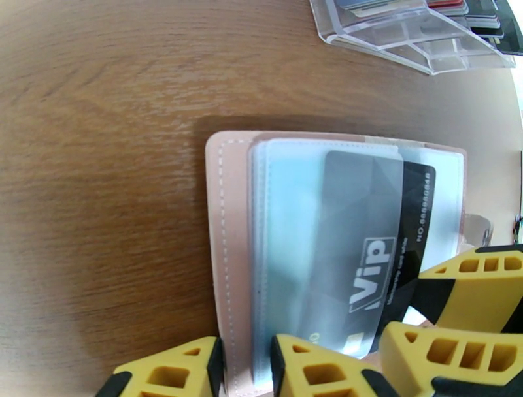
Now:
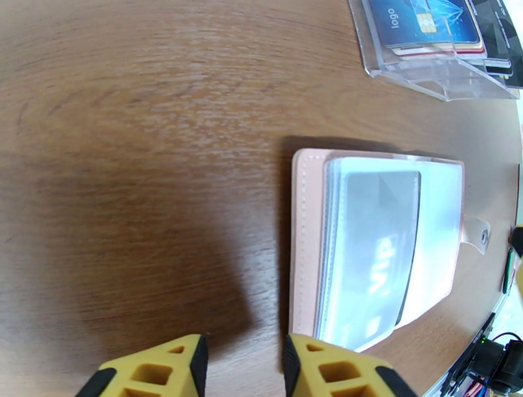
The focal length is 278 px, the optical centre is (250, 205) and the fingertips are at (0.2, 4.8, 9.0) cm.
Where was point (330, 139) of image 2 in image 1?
[270, 116]
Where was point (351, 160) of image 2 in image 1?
[280, 144]
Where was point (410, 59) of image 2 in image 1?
[373, 17]
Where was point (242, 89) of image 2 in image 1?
[156, 67]
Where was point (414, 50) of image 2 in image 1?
[379, 9]
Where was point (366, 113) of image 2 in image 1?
[321, 85]
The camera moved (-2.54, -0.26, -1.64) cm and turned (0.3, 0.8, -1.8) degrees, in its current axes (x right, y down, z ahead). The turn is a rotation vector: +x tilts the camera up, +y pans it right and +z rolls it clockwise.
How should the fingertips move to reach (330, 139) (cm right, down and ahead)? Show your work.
Same point in image 1: (270, 116)
Lens distortion: small
With the camera's turn undone = (270, 116) rotated by (-0.3, -0.8, 1.8) degrees = (269, 118)
Disparity in x = 269 - 330 = -61 px
Pixels from centre = 269 - 250 = 19 px
Depth = (focal length * move right - pixels from centre * move ahead) / disparity = (278 * (-2.54) - 19 * (-1.64)) / (-61) = (-706.12 - (-31.16)) / (-61) = -674.96 / (-61) = 11.1 cm
Right of the camera: about 3.4 cm
Down from the camera: about -2.8 cm
From the fingertips = (right, down, depth) - fingertips = (3.4, -2.8, 11.1) - (0.2, 4.8, 9.0) = (3.2, -7.6, 2.1) cm
Between the fingers? no
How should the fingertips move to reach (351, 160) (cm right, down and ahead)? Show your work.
Same point in image 1: (280, 144)
Lens distortion: small
With the camera's turn undone = (280, 144) rotated by (-0.3, -0.8, 1.8) degrees = (278, 147)
Disparity in x = 278 - 351 = -73 px
Pixels from centre = 278 - 250 = 28 px
Depth = (focal length * move right - pixels from centre * move ahead) / disparity = (278 * (-2.54) - 28 * (-1.64)) / (-73) = (-706.12 - (-45.92)) / (-73) = -660.2 / (-73) = 9.0 cm
Right of the camera: about 3.5 cm
Down from the camera: about -1.5 cm
From the fingertips = (right, down, depth) - fingertips = (3.5, -1.5, 9.0) - (0.2, 4.8, 9.0) = (3.3, -6.3, 0.0) cm
Between the fingers? no
